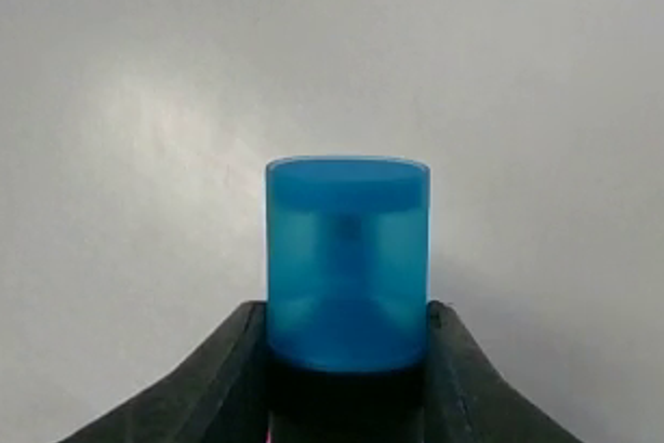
**What distance is the blue cap at (344,215) from the camera at (millimeters)? No need to be exact. Digits only.**
129

**Would the blue cap at (344,215) go between two walls 10mm apart?**
no

